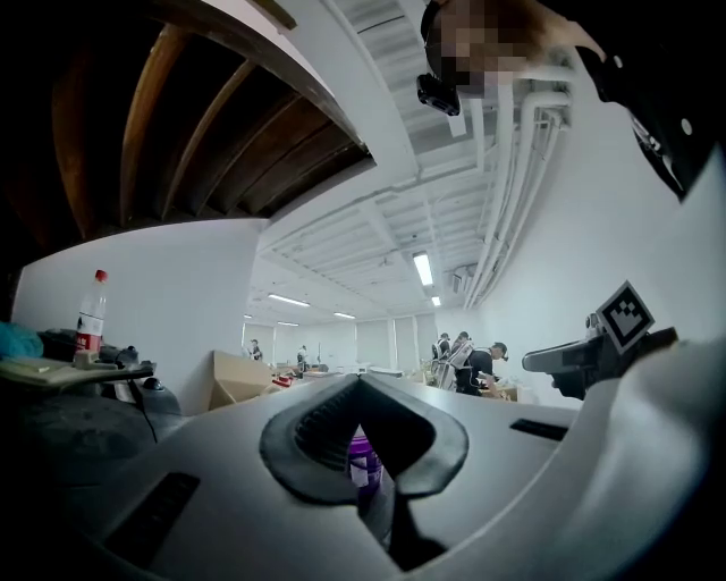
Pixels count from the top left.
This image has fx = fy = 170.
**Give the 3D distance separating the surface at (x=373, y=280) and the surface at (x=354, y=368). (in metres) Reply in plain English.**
Best guess: 3.14 meters.

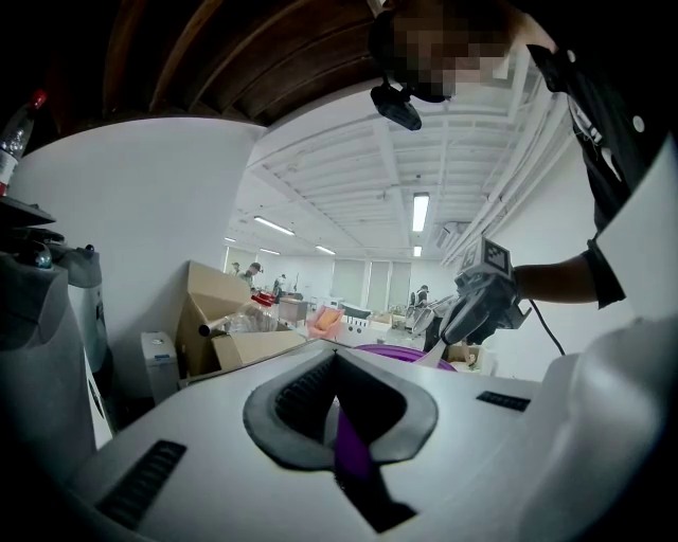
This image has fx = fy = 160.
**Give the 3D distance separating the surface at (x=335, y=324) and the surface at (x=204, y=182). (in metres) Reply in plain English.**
Best guess: 3.11 meters.

